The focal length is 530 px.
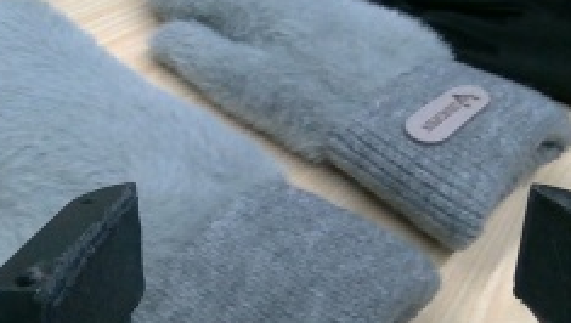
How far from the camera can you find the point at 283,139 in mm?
217

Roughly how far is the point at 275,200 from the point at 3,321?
108 mm

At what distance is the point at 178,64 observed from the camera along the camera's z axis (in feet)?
0.813

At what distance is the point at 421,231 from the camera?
191 mm

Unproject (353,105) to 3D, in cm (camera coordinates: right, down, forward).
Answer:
(2.6, -2.1, 20.2)

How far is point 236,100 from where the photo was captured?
22.7 centimetres

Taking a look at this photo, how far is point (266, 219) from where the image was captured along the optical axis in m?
0.160

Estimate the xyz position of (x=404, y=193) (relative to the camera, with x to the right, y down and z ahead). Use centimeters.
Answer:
(4.1, 1.1, 18.0)

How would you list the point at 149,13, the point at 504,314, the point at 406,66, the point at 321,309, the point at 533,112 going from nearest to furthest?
the point at 321,309 < the point at 504,314 < the point at 533,112 < the point at 406,66 < the point at 149,13

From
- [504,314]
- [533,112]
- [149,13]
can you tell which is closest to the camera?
[504,314]

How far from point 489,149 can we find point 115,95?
0.132 m

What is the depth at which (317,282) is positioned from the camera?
143mm

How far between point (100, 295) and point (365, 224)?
0.098m

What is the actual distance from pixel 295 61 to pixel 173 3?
3.34 inches

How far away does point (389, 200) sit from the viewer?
0.187 meters

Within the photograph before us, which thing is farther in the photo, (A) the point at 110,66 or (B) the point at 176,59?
(B) the point at 176,59

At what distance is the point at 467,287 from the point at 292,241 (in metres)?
0.066

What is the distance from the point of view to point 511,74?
257mm

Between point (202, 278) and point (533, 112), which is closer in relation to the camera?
point (202, 278)

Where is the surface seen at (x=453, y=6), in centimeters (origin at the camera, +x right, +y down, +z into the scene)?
(9.4, -8.7, 29.8)

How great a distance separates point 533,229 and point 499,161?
8.7cm

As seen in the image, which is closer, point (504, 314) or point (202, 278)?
point (202, 278)

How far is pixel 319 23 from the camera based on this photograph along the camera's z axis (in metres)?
0.230
